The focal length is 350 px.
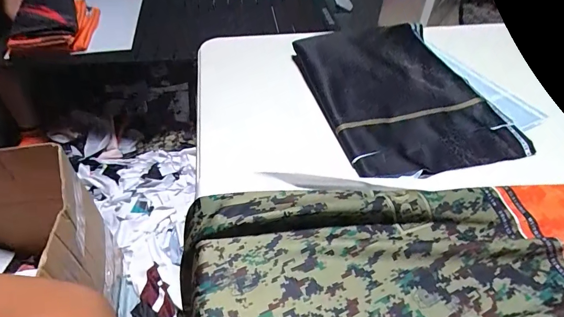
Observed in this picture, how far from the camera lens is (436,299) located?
279 mm

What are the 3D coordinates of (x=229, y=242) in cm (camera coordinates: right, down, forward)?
(-4.5, 7.2, 30.2)

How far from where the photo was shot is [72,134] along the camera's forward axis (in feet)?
4.429

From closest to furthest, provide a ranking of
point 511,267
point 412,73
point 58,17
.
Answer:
point 511,267
point 412,73
point 58,17

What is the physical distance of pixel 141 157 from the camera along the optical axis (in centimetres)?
132.8

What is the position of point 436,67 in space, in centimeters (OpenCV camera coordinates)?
(20.8, -12.2, 48.1)

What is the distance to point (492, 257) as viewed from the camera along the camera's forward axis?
0.992ft

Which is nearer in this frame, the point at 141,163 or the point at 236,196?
the point at 236,196

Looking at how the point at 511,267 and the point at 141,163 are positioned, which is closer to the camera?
the point at 511,267

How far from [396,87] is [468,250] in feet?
0.773

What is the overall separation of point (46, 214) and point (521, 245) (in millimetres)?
882

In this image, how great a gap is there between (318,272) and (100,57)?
3.667 ft

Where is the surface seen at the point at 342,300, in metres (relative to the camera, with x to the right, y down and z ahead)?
(0.046, 0.109, 0.273)

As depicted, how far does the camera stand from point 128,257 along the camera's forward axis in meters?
1.048

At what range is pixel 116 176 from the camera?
1282 mm

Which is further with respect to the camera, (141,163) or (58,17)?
(141,163)

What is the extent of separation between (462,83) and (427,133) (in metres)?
0.108

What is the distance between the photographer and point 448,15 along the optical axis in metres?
2.471

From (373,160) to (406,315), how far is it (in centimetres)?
15.3

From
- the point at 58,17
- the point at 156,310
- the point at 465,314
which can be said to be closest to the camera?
the point at 465,314

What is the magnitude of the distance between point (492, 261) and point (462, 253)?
0.030 m

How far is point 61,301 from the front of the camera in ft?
0.795

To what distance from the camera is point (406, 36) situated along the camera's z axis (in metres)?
0.532
